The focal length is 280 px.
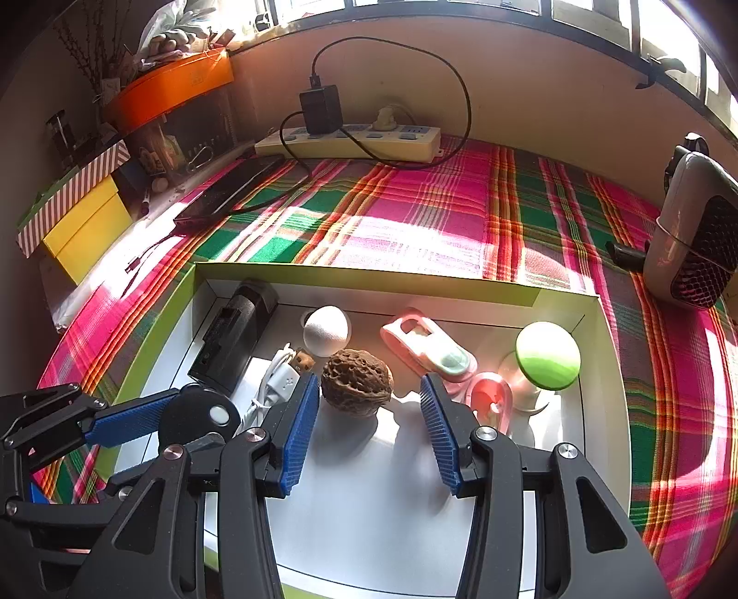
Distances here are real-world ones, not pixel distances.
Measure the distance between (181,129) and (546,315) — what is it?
552mm

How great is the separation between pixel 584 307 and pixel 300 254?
191 millimetres

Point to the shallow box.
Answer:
(608, 368)

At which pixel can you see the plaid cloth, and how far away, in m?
[415, 216], 0.224 m

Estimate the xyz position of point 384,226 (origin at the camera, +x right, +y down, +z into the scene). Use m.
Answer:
(0.014, -0.065, 0.217)

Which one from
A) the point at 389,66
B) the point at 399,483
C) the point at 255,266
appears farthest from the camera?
the point at 389,66

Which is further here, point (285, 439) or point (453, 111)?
point (453, 111)

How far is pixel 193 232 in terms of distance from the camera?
25.4cm

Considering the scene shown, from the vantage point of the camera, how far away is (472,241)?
0.199m

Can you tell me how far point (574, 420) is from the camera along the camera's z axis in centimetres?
10.9

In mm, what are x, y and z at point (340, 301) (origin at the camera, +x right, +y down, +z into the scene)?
(-15, -4, 157)

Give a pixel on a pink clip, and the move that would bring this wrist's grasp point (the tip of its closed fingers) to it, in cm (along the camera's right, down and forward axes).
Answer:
(426, 347), offset (2.5, -2.0, -0.6)

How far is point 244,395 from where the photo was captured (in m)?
0.139

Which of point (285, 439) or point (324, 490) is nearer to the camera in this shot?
point (285, 439)

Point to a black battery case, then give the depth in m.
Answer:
(235, 336), 0.139 m

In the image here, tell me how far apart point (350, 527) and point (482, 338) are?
115mm

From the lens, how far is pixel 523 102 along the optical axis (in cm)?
26.8

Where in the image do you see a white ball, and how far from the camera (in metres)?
(325, 330), 0.133 metres

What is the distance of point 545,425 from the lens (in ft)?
0.367

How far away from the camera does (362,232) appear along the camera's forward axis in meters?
0.214

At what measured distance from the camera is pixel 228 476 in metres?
0.058

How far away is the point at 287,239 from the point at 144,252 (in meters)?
0.199

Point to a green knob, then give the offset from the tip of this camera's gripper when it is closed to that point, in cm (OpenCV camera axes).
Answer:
(548, 355), offset (7.7, -1.7, -2.6)
